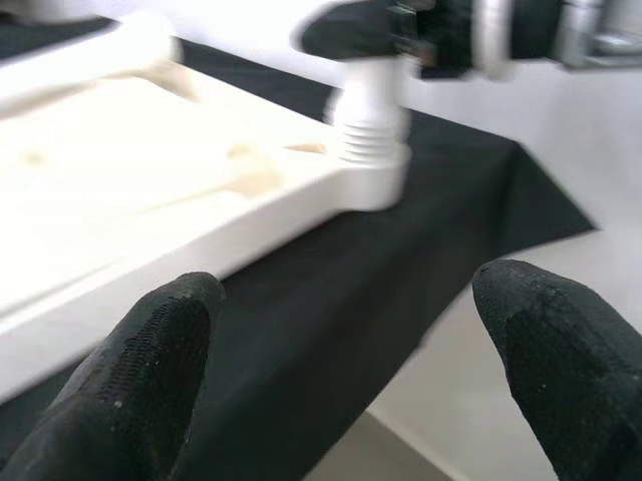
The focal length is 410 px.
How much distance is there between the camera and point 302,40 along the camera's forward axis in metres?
0.238

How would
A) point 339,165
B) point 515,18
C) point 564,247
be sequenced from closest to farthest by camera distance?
1. point 515,18
2. point 339,165
3. point 564,247

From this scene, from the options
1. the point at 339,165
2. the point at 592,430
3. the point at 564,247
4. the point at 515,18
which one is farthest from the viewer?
the point at 564,247

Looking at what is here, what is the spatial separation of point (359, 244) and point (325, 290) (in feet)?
0.155

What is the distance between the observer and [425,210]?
0.989ft

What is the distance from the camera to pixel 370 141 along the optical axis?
26.4cm

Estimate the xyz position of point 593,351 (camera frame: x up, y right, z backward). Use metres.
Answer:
(-0.017, 0.042, -0.064)

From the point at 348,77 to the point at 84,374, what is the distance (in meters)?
0.227

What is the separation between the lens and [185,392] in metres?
0.076

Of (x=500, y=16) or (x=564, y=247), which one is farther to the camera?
(x=564, y=247)

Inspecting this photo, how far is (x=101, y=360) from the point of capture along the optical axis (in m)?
0.065

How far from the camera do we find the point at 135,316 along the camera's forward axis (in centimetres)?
7.4

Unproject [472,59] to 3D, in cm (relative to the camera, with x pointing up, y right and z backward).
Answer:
(10.2, 8.3, -22.9)

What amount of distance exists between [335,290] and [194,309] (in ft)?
0.523

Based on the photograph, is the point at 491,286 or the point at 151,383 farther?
the point at 491,286

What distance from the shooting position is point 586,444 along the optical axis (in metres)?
0.065

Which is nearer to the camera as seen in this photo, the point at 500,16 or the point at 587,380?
the point at 587,380

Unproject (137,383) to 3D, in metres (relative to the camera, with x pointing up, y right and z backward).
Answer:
(-0.022, -0.029, -0.062)

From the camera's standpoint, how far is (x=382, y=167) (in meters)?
0.277

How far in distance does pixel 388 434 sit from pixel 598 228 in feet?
2.101

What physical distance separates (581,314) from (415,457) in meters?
0.893

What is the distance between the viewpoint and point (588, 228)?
1.294 ft
